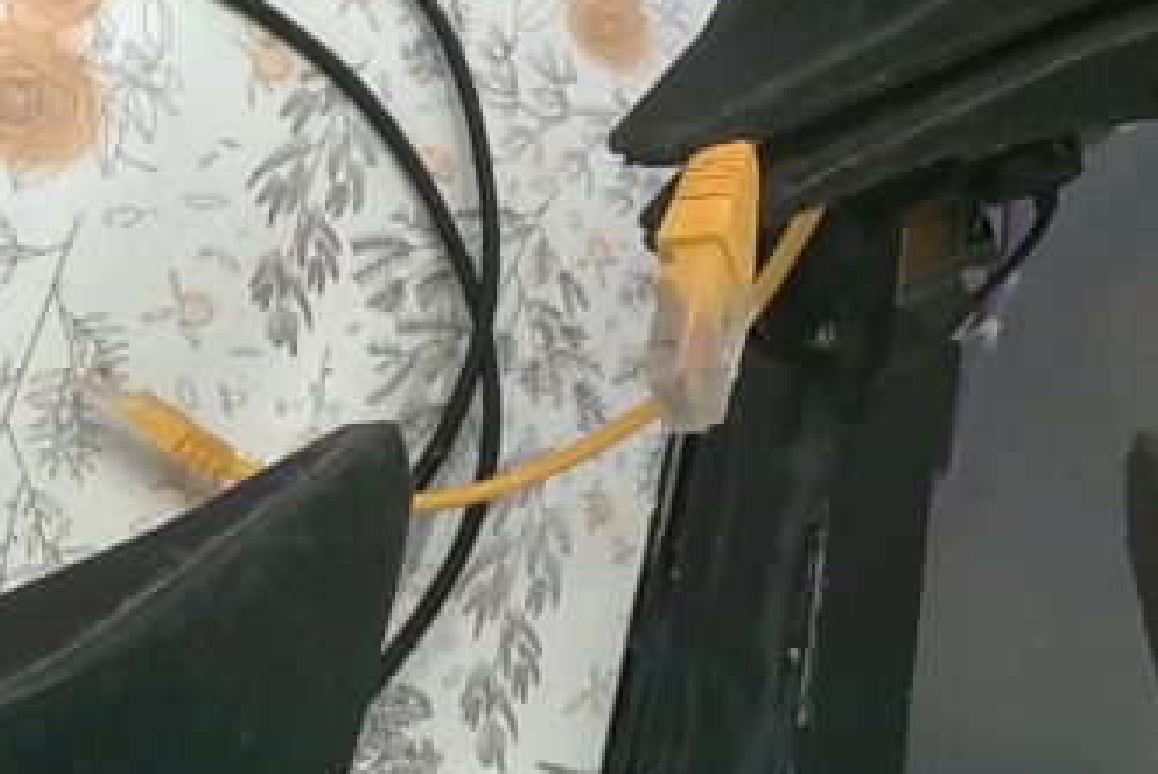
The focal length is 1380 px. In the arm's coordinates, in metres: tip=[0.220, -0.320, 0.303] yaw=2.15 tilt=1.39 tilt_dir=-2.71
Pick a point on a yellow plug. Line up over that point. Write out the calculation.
Yellow plug: pixel (704, 292)
Spot straight below the gripper: (65, 741)
Error right in the picture: about -0.001 m
Error up in the picture: about 0.024 m
Picture right, in the arm's axes = (cos(yaw), sin(yaw)) = (cos(2.15), sin(2.15)) = (-0.547, 0.837)
Picture up, in the arm's axes = (-sin(yaw), cos(yaw)) = (-0.837, -0.547)
Move = error right * picture right + error up * picture up = -0.001 * (-0.547, 0.837) + 0.024 * (-0.837, -0.547) = (-0.020, -0.014) m
Goal = tip + move = (0.220, -0.320) + (-0.020, -0.014) = (0.200, -0.334) m
Distance to move = sqrt((-0.020)^2 + (-0.014)^2) = 0.024 m
Lined up before the move (within 0.02 m)? 0.024 >= 0.02, so no
